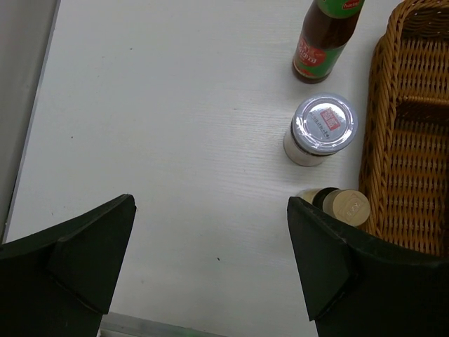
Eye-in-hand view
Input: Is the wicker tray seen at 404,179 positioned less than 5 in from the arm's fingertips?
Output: no
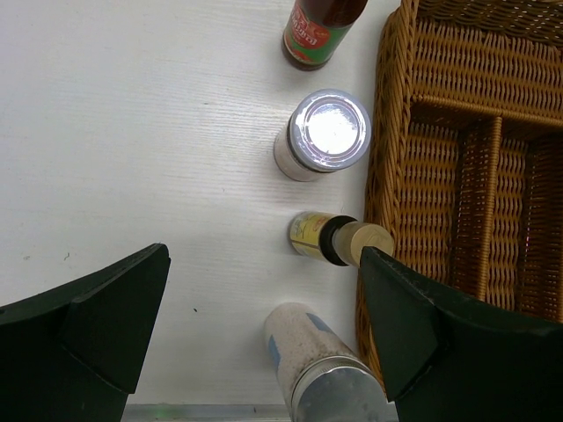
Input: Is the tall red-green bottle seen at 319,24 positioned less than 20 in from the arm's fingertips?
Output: yes
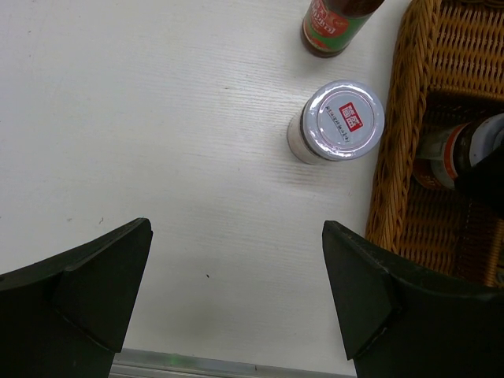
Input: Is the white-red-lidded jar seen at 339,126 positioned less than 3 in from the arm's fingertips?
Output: no
